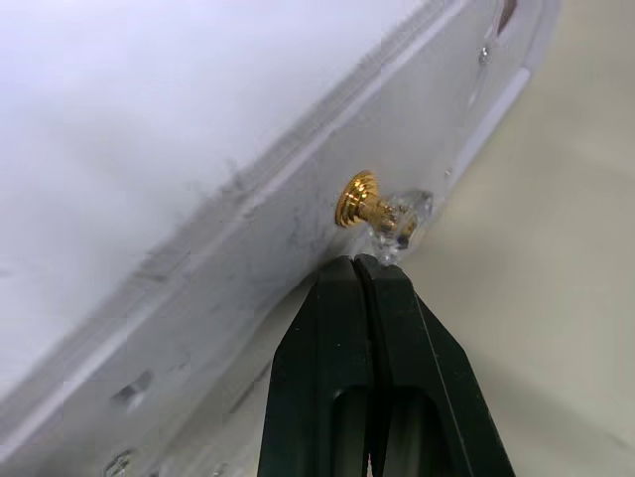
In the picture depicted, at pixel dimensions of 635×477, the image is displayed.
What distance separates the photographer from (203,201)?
0.06 metres

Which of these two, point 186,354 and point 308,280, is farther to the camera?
point 308,280

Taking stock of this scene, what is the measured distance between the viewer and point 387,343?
6.2 cm

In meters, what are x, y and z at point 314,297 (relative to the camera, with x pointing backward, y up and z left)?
(-0.074, -0.011, 0.001)

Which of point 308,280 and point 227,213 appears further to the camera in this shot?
point 308,280

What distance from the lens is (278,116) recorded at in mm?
60

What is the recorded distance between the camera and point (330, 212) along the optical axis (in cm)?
7.9

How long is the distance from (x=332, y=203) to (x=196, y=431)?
0.193 ft

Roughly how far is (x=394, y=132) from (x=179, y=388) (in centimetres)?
6.5

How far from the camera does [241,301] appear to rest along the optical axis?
0.235ft

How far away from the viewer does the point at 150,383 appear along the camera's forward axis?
64 mm

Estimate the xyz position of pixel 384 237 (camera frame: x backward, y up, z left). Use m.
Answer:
(-0.074, 0.000, -0.013)

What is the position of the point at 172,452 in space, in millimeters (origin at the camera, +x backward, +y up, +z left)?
(-81, -45, 30)

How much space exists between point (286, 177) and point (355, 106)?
18 millimetres

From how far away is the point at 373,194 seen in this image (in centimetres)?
7.9

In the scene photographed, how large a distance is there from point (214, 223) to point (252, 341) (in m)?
0.03

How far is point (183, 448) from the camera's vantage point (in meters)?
0.09

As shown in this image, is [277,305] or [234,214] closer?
[234,214]

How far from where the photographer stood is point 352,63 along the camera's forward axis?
6.5 centimetres

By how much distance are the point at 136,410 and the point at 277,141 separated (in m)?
0.05

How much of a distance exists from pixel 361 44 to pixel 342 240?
43 mm
